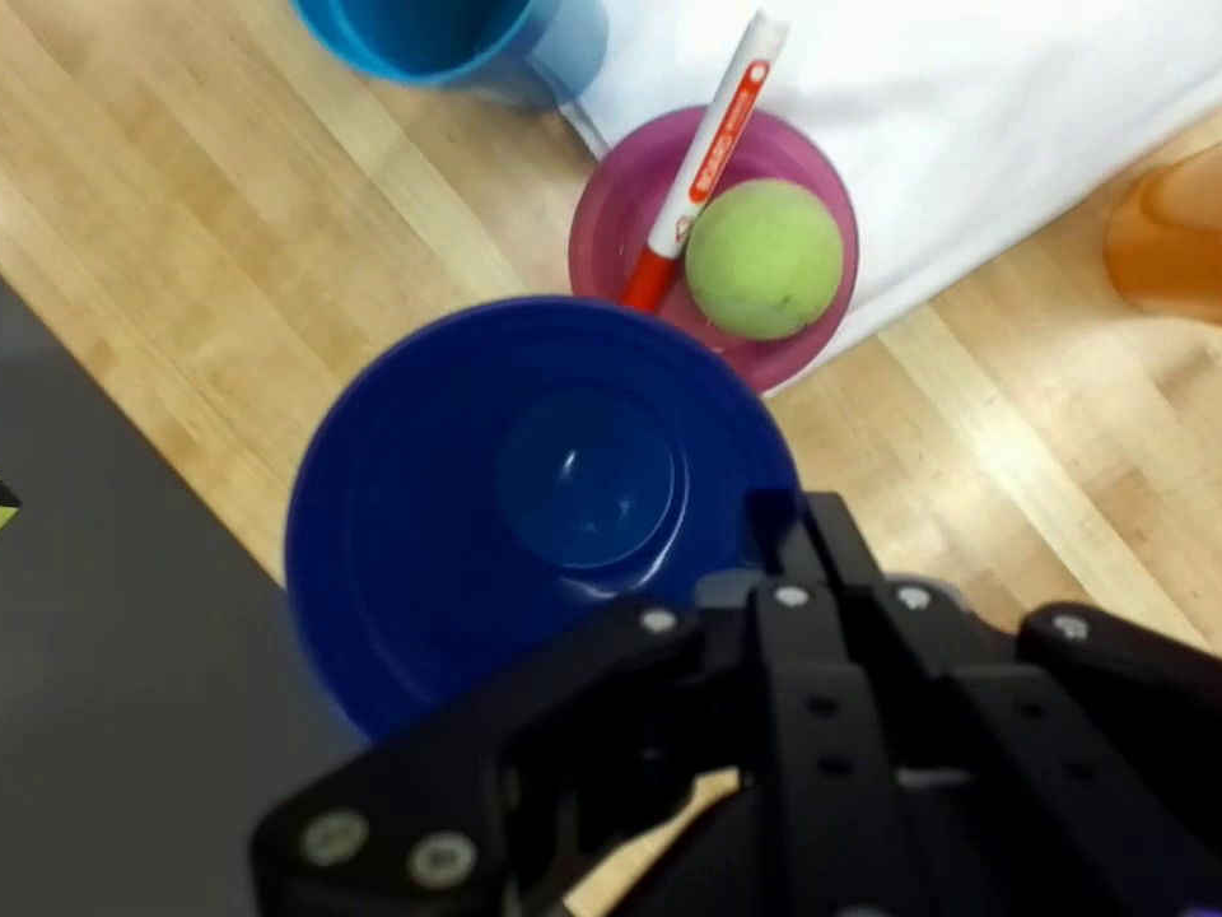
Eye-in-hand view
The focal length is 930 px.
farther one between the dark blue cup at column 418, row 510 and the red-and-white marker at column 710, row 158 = the red-and-white marker
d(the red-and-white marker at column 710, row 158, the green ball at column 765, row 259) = 4.8 cm
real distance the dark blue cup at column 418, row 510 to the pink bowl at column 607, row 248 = 23.1 cm
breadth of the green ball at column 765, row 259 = 6.3 cm
